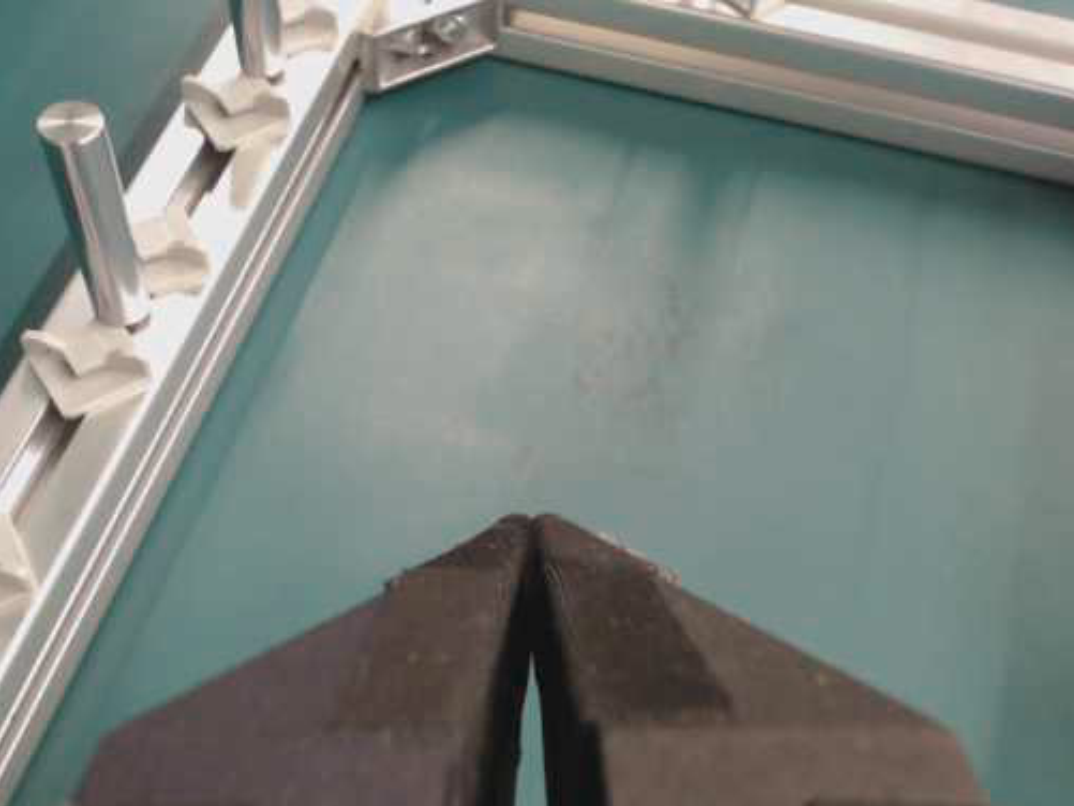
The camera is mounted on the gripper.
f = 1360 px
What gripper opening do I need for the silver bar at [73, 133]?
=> 0.4 inches
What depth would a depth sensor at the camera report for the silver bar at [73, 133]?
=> 9.4 inches
